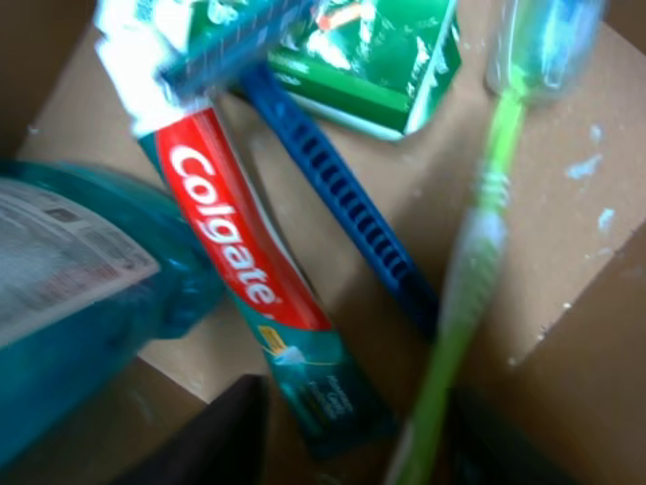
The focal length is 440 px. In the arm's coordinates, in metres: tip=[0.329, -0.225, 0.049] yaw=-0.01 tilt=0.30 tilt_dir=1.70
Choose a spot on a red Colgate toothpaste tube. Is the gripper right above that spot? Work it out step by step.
Red Colgate toothpaste tube: pixel (342, 412)
Spot straight below the gripper: (358, 317)
Offset right in the image ≈ -0.004 m
Offset up in the image ≈ -0.024 m
Image right, in the arm's axes = (cos(yaw), sin(yaw)) = (cos(-0.01), sin(-0.01)) = (1.000, -0.010)
Image up, in the arm's axes = (-sin(yaw), cos(yaw)) = (0.010, 1.000)
Move = offset right × image right + offset up × image up = -0.004 × (1.000, -0.010) + (-0.024) × (0.010, 1.000) = (-0.004, -0.024) m
Goal = tip + move = (0.329, -0.225) + (-0.004, -0.024) = (0.325, -0.249) m
Distance to move = √((-0.004)² + (-0.024)²) = 0.024 m
Lined up (within 0.02 m)? 0.024 ≥ 0.02, so no
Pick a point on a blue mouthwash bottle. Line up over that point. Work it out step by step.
Blue mouthwash bottle: pixel (70, 275)
Spot straight below the gripper: (358, 317)
Offset right in the image ≈ -0.052 m
Offset up in the image ≈ 0.029 m
Image right, in the arm's axes = (cos(yaw), sin(yaw)) = (cos(-0.01), sin(-0.01)) = (1.000, -0.010)
Image up, in the arm's axes = (-sin(yaw), cos(yaw)) = (0.010, 1.000)
Move = offset right × image right + offset up × image up = -0.052 × (1.000, -0.010) + 0.029 × (0.010, 1.000) = (-0.052, 0.030) m
Goal = tip + move = (0.329, -0.225) + (-0.052, 0.030) = (0.277, -0.195) m
Distance to move = √((-0.052)² + 0.030²) = 0.060 m
Lined up before the move (within 0.02 m)? 0.060 ≥ 0.02, so no
